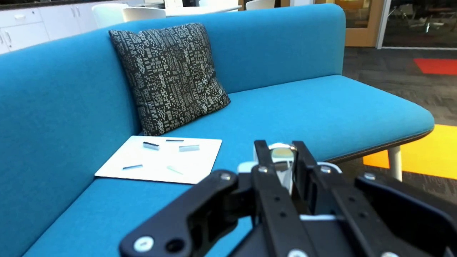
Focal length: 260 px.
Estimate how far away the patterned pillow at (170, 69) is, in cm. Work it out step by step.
Real span: about 31.3 cm
Edge pixels: (156, 29), (189, 122)
Apparent span = sqrt((189 - 156)^2 + (122 - 29)^2) = 99 px
Distance = focal length * real span / apparent span = 260 * 31.3 / 99 = 82.2 cm
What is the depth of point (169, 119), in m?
0.83
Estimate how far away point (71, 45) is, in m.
0.64
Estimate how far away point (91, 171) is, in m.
0.65
